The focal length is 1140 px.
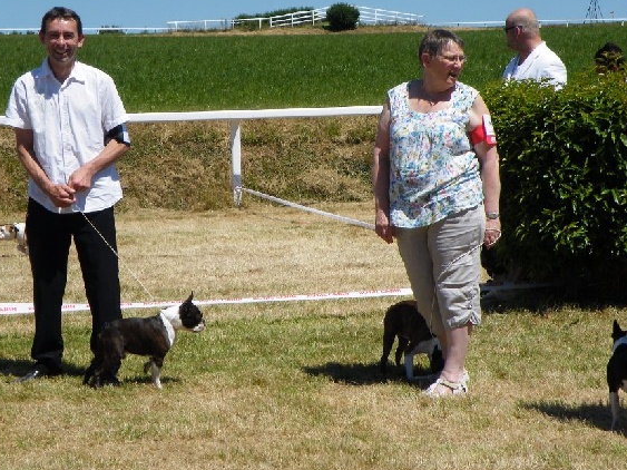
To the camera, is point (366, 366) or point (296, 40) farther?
point (296, 40)

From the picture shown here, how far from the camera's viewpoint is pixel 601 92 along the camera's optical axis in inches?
339

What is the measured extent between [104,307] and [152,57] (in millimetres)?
33481

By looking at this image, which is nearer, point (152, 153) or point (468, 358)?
point (468, 358)

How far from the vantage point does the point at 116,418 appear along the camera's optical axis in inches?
242

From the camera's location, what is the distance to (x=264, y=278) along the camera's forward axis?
10836mm

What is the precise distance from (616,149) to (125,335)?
3.99 m

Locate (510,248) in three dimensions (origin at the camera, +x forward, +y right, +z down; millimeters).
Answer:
(9060, 1575, 111)

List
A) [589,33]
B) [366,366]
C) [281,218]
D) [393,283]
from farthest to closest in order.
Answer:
[589,33] → [281,218] → [393,283] → [366,366]

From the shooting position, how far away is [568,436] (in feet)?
18.8

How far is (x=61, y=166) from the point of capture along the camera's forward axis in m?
6.74

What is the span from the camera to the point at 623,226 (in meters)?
8.53

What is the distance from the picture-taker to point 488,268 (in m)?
9.92

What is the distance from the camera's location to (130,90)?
27060 millimetres

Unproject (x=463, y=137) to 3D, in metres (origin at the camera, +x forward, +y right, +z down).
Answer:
(6.18, 0.82, -0.53)

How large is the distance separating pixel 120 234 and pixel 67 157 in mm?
6972

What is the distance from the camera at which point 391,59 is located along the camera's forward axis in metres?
38.2

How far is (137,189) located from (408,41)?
33.4 meters

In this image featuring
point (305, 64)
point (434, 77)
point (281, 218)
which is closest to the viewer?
point (434, 77)

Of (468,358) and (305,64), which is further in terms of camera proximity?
(305,64)

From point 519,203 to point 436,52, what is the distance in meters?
2.97

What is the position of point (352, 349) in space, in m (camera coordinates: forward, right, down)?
(7.89, 0.27, 0.79)

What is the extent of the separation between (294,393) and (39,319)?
177cm
